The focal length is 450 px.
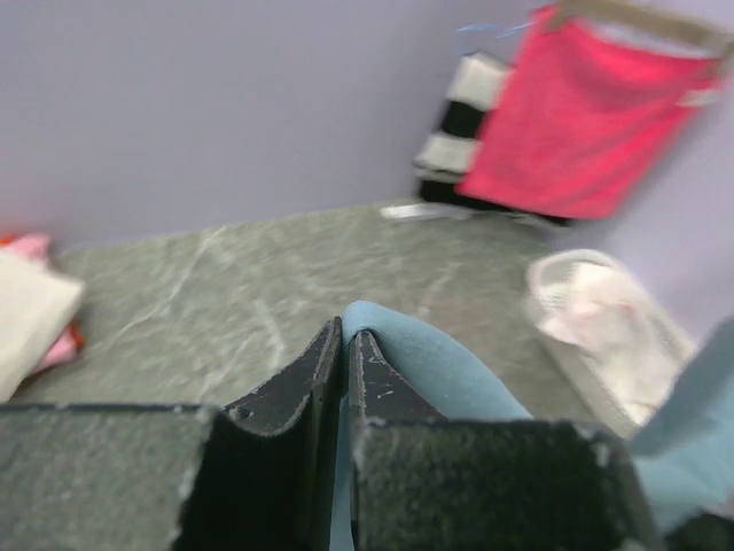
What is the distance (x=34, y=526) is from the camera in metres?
0.03

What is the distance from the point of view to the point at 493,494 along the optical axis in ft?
0.10

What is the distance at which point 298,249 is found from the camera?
2.679 ft

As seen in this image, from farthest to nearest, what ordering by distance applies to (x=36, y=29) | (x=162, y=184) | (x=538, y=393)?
(x=538, y=393) → (x=162, y=184) → (x=36, y=29)

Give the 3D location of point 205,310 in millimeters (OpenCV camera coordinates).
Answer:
(-249, 50, 699)

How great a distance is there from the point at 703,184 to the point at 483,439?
0.89 m

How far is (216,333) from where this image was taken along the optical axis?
68.0 cm

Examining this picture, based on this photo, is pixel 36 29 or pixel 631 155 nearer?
pixel 36 29

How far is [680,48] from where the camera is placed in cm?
59.8

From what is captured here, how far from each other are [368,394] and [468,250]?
86.3 cm

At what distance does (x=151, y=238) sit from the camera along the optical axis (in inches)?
29.77

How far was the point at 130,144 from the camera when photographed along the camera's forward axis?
623mm

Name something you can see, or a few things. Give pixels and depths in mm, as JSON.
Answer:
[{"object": "white perforated basket", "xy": [548, 276], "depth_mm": 870}]

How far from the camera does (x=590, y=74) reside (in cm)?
62.4

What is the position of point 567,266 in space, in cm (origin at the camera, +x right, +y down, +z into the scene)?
(39.7, -2.3, 88.0)

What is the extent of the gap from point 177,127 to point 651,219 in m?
0.81

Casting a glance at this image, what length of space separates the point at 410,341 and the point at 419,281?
0.69 metres

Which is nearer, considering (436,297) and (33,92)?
(33,92)
